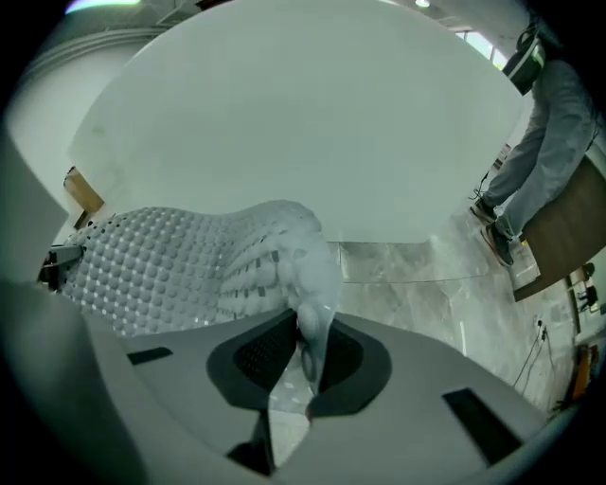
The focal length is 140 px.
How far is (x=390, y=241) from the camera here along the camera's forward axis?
1.700ft

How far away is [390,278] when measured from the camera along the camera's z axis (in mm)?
427

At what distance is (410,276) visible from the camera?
42.3 centimetres

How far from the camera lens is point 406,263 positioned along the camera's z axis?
1.460 feet

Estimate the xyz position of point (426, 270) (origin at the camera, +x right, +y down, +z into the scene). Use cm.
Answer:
(45.9, 11.7, 42.5)

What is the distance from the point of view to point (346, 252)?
48.4cm

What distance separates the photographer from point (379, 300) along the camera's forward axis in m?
0.398

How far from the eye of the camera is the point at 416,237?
0.496 meters

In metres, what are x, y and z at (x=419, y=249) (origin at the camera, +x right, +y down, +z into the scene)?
(0.463, 0.042, 0.470)

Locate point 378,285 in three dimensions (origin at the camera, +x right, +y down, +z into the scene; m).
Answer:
(0.245, 0.152, 0.420)

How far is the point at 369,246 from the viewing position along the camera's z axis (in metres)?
0.486

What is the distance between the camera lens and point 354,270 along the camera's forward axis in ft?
1.474
